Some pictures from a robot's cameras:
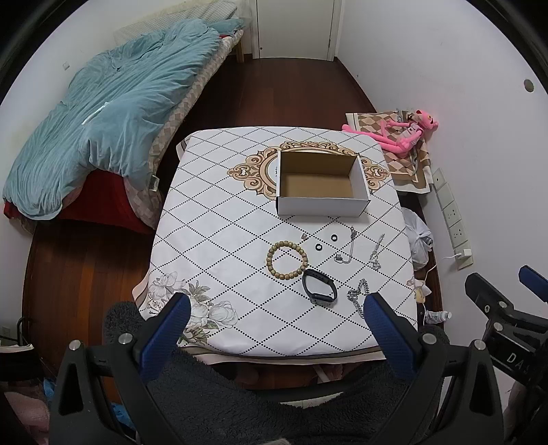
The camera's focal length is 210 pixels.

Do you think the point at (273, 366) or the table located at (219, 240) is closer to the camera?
Checking the point at (273, 366) against the table located at (219, 240), the one with less depth is the table located at (219, 240).
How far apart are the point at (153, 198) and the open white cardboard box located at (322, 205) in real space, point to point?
The estimated distance from the open white cardboard box located at (322, 205) to the point at (153, 198) is 0.500 m.
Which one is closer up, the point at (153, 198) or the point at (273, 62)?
Looking at the point at (153, 198) and the point at (273, 62), what sits nearer the lens is the point at (153, 198).
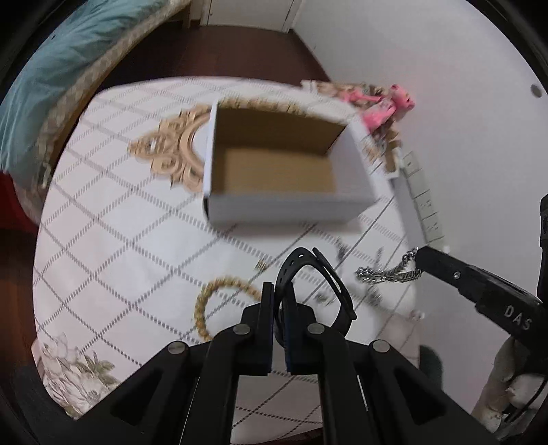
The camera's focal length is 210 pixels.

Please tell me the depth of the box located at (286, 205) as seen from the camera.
The photo places the box located at (286, 205) at a depth of 0.201 m.
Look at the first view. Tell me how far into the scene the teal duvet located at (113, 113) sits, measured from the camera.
Measured from the camera, the teal duvet located at (113, 113) is 0.400 m away.
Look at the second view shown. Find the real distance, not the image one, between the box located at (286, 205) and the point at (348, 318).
distance from the box located at (286, 205) to the point at (348, 318) is roughly 0.119 m
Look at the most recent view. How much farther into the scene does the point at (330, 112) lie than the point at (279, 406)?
The distance from the camera to the point at (330, 112) exceeds that to the point at (279, 406) by 0.177 m.
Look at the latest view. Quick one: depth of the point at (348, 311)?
From where the picture was taken, the point at (348, 311) is about 0.122 m away.
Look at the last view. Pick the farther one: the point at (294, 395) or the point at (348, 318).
Between the point at (294, 395) and the point at (348, 318), the one lying at greater depth is the point at (294, 395).
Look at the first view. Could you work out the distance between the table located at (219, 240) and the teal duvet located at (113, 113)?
A straight line from the table located at (219, 240) to the teal duvet located at (113, 113) would be 0.515 m long.
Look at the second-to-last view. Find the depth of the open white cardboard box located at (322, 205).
The scene depth at the open white cardboard box located at (322, 205) is 0.399 m.
